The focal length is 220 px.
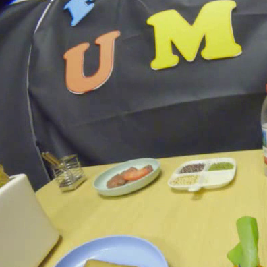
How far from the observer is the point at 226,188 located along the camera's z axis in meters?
0.417

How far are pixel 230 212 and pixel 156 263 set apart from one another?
6.82 inches

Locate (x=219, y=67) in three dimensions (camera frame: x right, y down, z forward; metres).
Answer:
(0.285, -0.286, 0.735)

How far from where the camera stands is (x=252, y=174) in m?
0.439

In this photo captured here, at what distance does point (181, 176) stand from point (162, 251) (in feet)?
0.878

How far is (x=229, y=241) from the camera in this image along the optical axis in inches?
10.11

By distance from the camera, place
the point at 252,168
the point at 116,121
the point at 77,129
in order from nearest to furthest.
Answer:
the point at 252,168
the point at 116,121
the point at 77,129

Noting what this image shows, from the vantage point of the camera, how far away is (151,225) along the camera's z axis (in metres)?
0.376

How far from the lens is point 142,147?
928mm

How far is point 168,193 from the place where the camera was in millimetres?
486

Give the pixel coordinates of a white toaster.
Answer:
[9,233]

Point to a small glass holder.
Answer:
(68, 170)

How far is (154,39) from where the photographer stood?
2.769ft

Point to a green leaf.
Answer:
(246,242)

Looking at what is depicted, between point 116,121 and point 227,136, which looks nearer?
point 227,136

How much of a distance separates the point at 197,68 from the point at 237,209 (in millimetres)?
631

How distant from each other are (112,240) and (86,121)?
766 millimetres

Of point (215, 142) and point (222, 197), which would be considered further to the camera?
point (215, 142)

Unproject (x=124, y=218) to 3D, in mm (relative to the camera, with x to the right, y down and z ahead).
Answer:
(-32, 196, 435)

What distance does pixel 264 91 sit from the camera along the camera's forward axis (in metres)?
0.661
